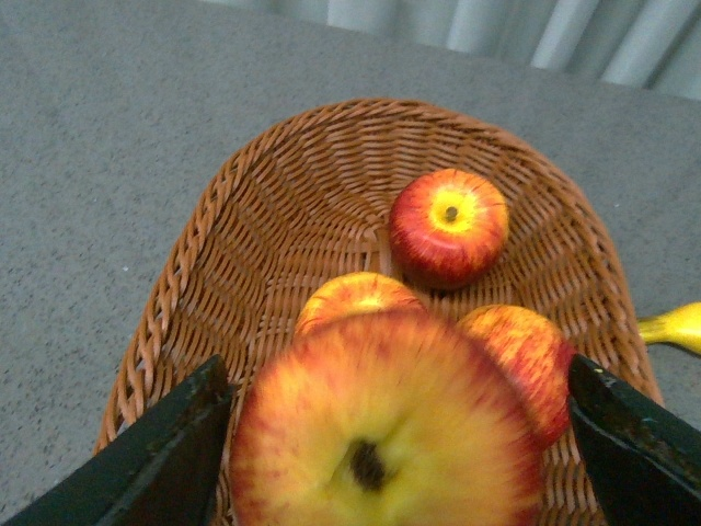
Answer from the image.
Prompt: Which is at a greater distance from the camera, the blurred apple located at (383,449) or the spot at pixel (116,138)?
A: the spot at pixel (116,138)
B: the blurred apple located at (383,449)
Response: A

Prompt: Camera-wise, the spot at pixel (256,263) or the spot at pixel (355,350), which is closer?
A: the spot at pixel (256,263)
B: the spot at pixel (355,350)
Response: B

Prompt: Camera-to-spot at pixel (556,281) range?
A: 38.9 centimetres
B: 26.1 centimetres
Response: B

